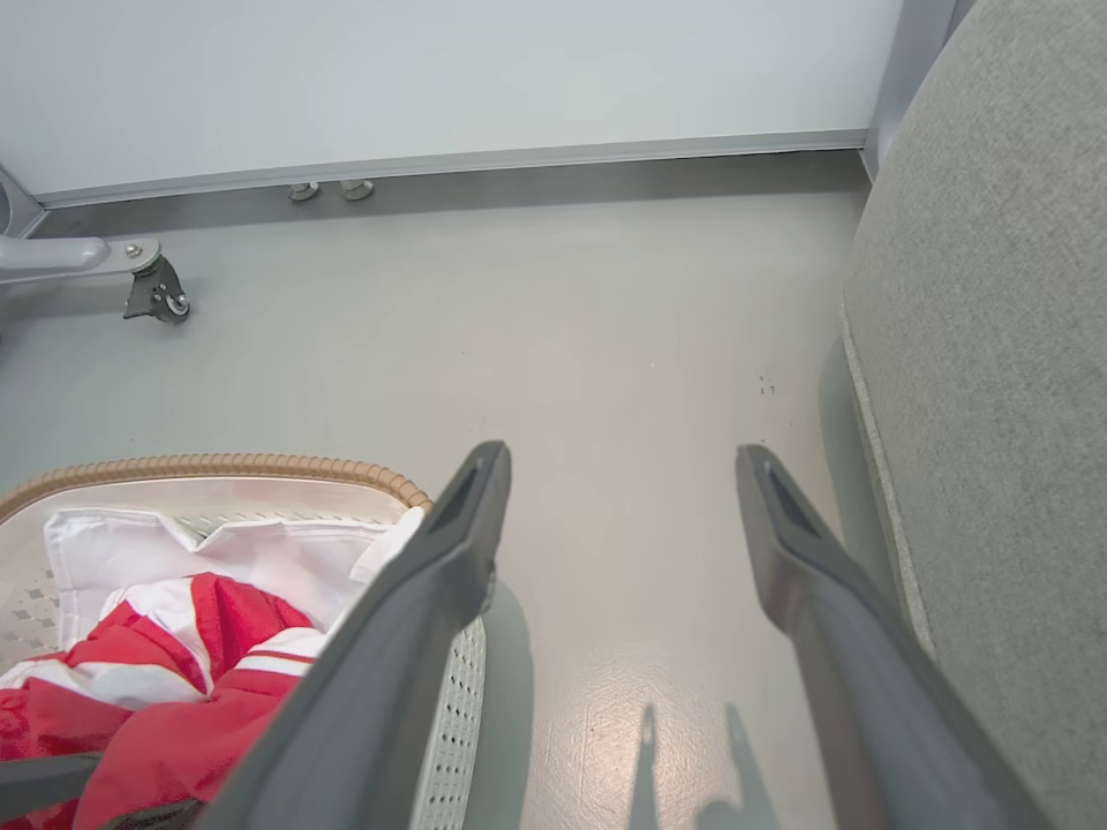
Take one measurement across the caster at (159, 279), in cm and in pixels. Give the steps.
Actual size ≈ 6.4 cm
Endpoints: (156, 318), (162, 256)
Apparent size = √((162 - 156)² + (318 - 256)²) = 62 px
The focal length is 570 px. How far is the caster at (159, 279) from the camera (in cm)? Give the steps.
Depth = focal length · actual size / apparent size = 570 · 6.4 / 62 = 58.8 cm
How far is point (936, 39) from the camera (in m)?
0.454
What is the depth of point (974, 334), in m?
0.207
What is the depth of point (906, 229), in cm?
26.5
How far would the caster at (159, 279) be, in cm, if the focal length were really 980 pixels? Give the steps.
Depth = focal length · actual size / apparent size = 980 · 6.4 / 62 = 101.2 cm
